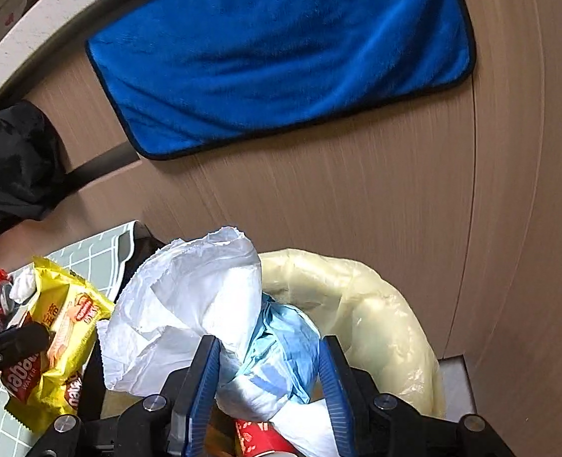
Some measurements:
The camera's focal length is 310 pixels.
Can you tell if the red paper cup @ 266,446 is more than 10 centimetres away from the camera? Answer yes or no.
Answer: yes
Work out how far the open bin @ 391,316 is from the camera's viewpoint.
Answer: 17.7 centimetres
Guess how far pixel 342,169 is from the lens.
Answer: 31.0 centimetres
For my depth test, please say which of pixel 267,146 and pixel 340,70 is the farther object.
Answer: pixel 267,146
